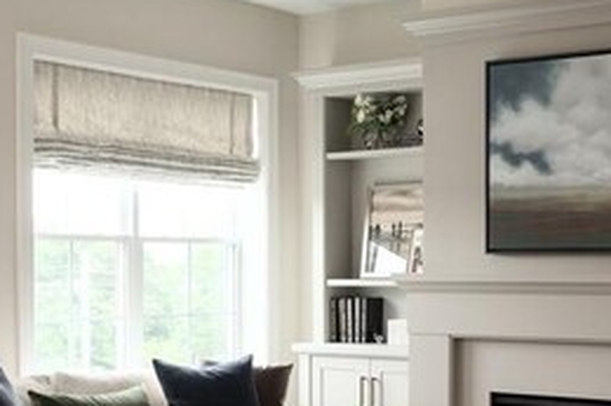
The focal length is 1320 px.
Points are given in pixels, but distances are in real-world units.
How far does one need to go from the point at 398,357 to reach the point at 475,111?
1.39 metres

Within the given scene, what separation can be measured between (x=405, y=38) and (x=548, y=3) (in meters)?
1.36

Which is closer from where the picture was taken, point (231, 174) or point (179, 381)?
point (179, 381)

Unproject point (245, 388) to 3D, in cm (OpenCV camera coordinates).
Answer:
(-26, 81, 578)

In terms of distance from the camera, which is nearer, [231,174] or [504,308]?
[504,308]

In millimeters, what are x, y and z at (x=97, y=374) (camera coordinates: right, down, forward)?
(-896, 741, 5709)

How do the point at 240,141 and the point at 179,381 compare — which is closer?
the point at 179,381

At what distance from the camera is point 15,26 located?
5.79m

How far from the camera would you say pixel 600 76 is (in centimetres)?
552

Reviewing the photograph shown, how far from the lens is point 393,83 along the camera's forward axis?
22.3 feet

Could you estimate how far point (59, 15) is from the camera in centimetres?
599

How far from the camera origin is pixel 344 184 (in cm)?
725

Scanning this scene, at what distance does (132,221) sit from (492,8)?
2.01 m

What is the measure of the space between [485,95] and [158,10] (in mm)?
1690

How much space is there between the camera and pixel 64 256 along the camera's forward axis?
6.09m

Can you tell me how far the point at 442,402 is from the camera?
19.5ft

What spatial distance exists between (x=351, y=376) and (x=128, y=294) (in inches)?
49.0

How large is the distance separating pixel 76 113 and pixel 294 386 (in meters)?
1.94

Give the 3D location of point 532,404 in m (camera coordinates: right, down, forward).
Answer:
(1.00, 0.89, 5.78)

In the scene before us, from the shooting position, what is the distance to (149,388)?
5.81 meters

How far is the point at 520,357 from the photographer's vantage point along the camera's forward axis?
5774mm
